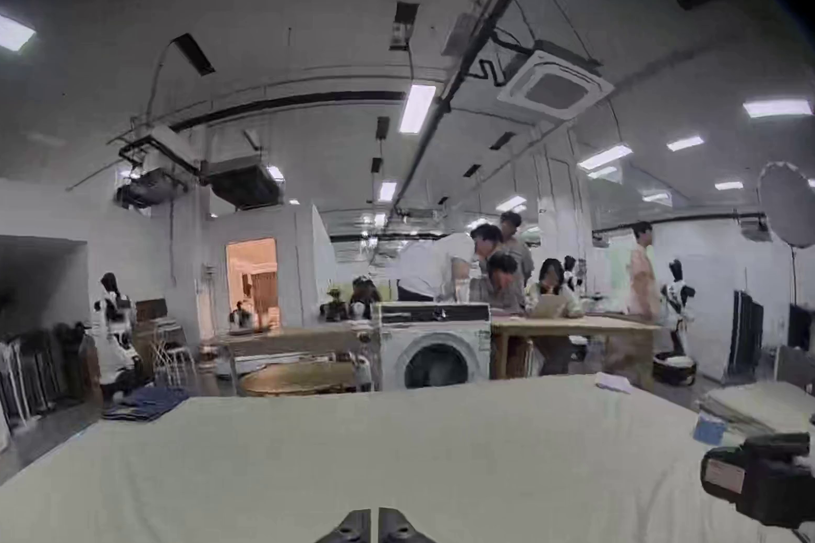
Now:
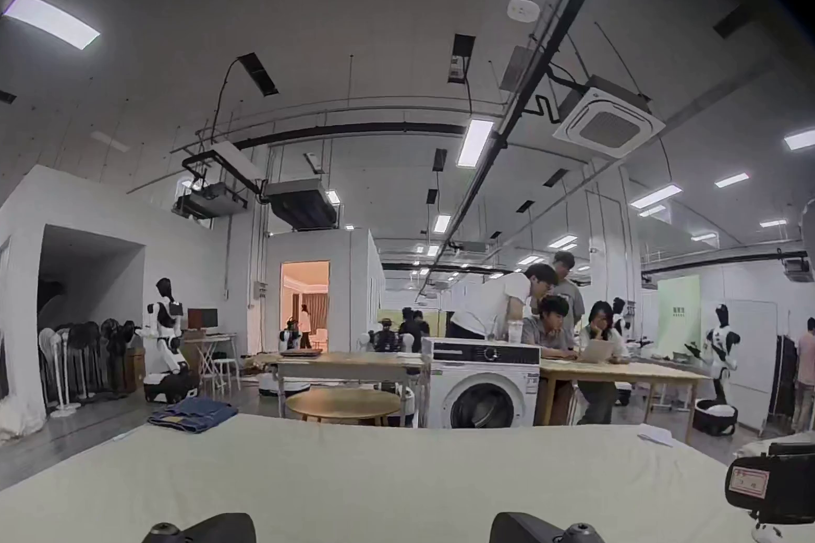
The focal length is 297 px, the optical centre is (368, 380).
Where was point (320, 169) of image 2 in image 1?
[261, 144]
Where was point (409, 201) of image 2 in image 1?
[353, 171]
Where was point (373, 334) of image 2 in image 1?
[324, 307]
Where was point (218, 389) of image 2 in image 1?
[174, 379]
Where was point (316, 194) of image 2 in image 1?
[257, 171]
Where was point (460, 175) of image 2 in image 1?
[404, 142]
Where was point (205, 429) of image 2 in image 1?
[158, 416]
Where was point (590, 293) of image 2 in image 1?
[540, 252]
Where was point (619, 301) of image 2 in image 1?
[570, 259]
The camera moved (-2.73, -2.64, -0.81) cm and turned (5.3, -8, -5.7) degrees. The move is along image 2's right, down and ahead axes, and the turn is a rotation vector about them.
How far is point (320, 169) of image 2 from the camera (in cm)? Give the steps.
Match in image 1: (261, 144)
Lens distortion: too large to triangulate
Depth by eye ≈ 600.0 cm
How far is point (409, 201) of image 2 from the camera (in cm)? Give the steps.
Match in image 1: (353, 171)
Lens distortion: too large to triangulate
Depth by eye ≈ 781.0 cm
